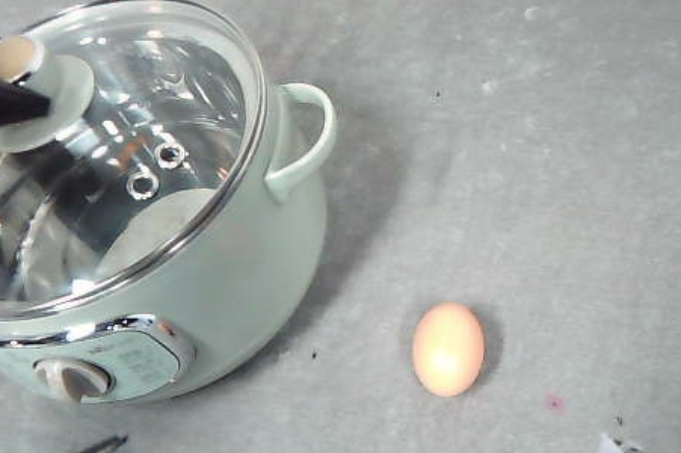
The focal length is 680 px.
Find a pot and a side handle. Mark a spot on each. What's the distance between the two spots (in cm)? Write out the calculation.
Pot: pixel (249, 280), depth ≈ 39.3 cm
Side handle: pixel (302, 136), depth ≈ 40.6 cm
Gap across the image ≈ 9.1 cm
Depth gap = 40.6 − 39.3 = 1.3 cm
Straight-line distance = √(gap across the image² + depth gap²) = √(9.1² + 1.3²) = 9.2 cm
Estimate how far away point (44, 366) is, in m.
0.369
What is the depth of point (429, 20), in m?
0.583
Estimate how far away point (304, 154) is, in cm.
40.1
